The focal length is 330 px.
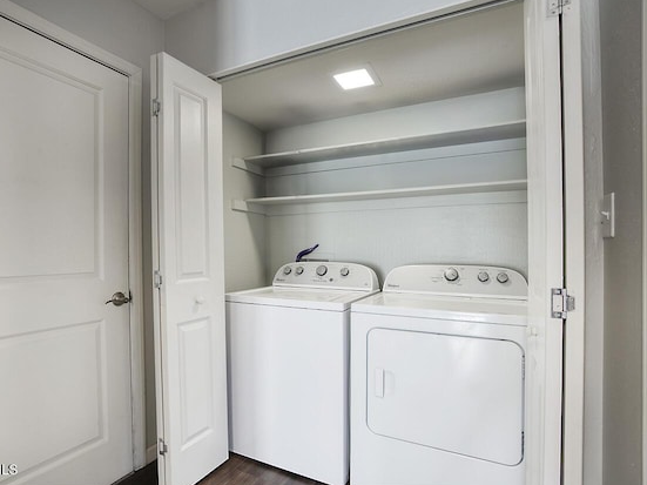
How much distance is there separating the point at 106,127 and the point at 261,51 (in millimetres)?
856

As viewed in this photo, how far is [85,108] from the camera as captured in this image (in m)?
1.49

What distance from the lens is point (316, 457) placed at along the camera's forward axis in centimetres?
165

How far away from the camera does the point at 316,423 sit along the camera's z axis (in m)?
1.65

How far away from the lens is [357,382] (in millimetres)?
1589

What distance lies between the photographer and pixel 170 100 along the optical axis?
149 centimetres

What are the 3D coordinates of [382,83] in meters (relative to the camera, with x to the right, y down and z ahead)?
(0.36, -1.00, 2.07)

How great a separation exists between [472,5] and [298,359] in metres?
1.71

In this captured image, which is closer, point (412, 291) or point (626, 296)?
point (626, 296)

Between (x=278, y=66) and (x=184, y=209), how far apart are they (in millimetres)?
865

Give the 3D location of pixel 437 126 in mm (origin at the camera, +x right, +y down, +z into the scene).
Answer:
(785, -807, 2306)

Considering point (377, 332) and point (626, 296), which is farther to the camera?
point (377, 332)

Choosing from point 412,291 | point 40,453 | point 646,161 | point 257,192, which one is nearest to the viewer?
point 646,161

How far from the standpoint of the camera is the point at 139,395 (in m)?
1.70

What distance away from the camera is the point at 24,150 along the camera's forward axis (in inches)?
50.7

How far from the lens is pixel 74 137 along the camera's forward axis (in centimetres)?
145

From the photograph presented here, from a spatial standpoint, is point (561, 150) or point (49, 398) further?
point (49, 398)

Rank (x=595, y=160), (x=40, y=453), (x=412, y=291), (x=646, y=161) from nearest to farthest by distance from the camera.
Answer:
(x=646, y=161), (x=595, y=160), (x=40, y=453), (x=412, y=291)

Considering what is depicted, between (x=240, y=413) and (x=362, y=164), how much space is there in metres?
1.89

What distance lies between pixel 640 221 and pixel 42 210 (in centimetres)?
205

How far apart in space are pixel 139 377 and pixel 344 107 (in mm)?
2177

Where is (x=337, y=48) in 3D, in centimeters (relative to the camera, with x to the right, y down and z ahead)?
(6, -89, 151)

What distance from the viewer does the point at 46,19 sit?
136 cm
